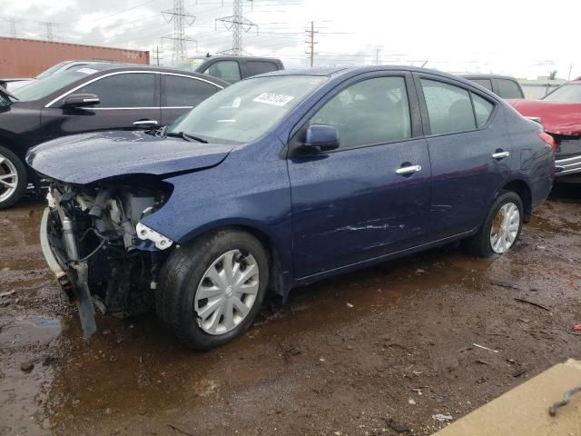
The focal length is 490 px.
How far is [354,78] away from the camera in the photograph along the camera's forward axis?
138 inches

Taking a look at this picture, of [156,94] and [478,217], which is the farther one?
[156,94]

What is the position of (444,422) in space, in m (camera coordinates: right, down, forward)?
(0.75, 1.00, 2.41)

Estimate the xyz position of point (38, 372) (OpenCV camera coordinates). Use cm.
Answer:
(-138, 85, 270)

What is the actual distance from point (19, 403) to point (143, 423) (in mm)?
662

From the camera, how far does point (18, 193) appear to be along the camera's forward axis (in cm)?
562

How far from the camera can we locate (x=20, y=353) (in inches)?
113

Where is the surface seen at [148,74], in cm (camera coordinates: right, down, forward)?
(-182, -183, 633)

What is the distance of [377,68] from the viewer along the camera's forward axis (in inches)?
145

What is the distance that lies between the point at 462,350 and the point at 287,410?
4.11 ft

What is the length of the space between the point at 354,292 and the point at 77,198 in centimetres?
212

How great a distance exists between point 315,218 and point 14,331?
203 centimetres

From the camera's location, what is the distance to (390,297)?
3805 mm

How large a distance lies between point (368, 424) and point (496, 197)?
9.07 feet

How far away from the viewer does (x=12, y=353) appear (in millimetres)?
2869

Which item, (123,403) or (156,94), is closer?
(123,403)

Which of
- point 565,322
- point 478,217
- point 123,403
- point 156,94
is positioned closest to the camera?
point 123,403

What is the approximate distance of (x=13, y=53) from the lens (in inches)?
910

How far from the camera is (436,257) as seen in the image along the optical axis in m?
4.72

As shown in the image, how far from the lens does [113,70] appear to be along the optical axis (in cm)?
613

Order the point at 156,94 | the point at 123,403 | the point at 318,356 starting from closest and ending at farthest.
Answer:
the point at 123,403 → the point at 318,356 → the point at 156,94

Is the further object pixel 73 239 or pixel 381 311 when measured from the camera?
pixel 381 311

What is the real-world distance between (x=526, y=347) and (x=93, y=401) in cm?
257
